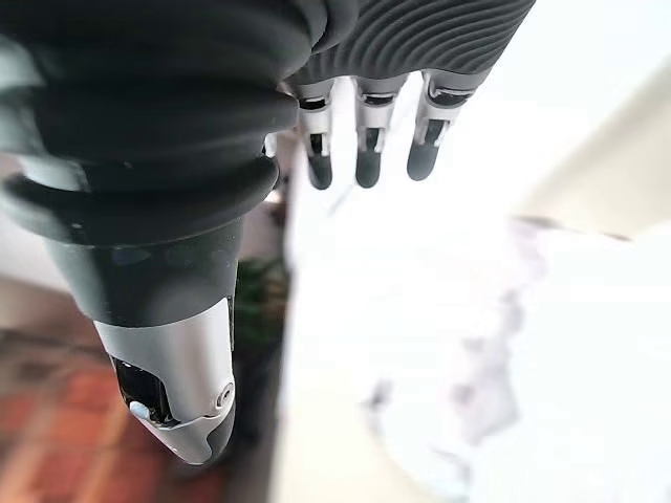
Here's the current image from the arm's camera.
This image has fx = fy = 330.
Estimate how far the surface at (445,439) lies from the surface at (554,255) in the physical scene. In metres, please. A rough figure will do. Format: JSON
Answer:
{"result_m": 0.25}
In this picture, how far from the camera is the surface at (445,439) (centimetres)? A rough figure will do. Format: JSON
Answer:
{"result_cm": 40}
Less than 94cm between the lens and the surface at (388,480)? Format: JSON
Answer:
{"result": true}
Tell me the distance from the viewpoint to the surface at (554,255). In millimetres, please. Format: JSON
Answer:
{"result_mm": 356}
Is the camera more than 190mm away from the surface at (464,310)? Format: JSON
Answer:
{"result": true}
